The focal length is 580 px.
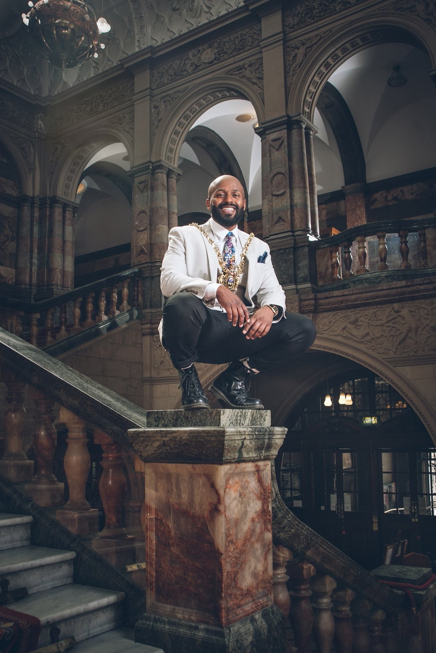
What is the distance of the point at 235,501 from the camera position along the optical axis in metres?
2.14

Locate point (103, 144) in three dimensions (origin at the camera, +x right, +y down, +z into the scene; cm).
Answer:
(-233, -370, 1174)

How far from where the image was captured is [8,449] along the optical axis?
126 inches

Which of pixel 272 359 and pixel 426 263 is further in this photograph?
pixel 426 263

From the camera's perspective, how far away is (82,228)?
57.4ft

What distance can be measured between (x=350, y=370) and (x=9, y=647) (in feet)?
26.6

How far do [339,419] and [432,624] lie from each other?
22.6ft

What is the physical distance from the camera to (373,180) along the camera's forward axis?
480 inches

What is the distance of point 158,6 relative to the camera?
10560 millimetres

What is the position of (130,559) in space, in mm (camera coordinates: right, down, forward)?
(-401, 1071, 2654)

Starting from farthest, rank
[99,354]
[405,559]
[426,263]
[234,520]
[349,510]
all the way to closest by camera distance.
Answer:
[349,510]
[99,354]
[426,263]
[405,559]
[234,520]

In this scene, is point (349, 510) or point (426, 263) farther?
point (349, 510)

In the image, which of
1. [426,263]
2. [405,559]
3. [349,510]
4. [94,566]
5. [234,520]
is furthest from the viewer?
[349,510]

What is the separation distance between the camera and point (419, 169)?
11.7 meters

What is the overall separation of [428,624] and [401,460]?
690 cm

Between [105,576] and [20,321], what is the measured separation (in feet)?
27.8

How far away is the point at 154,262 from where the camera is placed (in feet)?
32.1

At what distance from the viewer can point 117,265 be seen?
1638 cm

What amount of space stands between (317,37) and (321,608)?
26.8 ft

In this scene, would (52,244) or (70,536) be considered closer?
(70,536)

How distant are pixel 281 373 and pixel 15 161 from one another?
693 centimetres

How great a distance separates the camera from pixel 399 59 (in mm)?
10303

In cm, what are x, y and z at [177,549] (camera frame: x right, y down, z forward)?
(-15, 84, 218)
